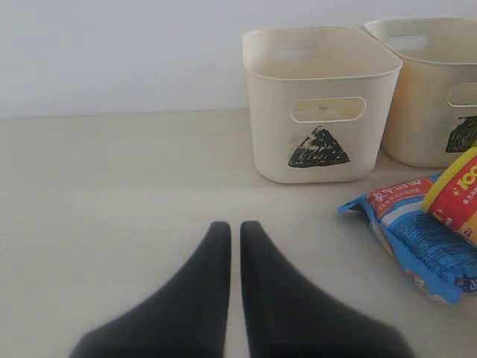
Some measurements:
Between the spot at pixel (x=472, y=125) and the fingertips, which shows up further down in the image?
the fingertips
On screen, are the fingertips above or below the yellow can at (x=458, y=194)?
below
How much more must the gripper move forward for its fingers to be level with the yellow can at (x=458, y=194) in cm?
about 15.8 centimeters
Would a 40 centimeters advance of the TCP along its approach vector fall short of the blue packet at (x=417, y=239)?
no
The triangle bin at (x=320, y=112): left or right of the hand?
right
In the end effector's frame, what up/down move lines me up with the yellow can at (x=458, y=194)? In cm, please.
5.2 centimeters down
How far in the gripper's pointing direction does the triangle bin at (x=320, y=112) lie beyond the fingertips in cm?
about 38.2 centimeters
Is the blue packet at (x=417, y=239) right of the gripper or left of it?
right
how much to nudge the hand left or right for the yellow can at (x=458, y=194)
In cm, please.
16.9 centimeters right
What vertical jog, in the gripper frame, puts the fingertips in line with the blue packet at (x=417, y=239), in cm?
9.7 centimeters down
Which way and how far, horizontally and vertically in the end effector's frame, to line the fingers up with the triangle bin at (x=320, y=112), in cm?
11.0 centimeters right / 3.8 centimeters down
